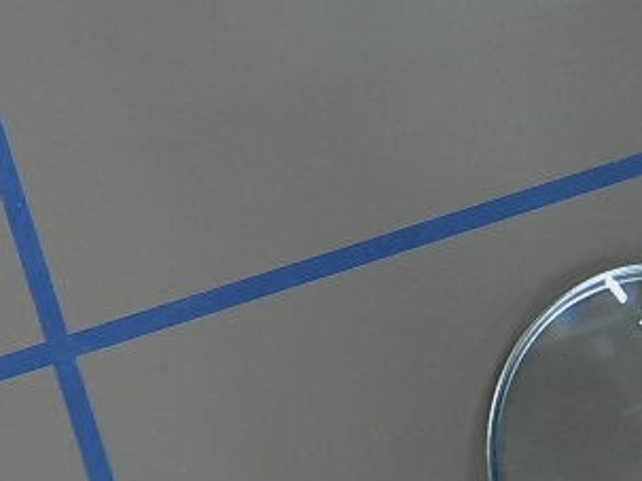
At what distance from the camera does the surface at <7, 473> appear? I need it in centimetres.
41.1 cm
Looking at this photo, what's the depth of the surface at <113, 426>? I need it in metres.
0.423 m
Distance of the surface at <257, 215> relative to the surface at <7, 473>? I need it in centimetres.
15.9 cm
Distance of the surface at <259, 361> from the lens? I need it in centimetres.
44.1 cm
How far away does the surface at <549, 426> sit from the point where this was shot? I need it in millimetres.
467 mm
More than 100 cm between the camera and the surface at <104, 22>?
no
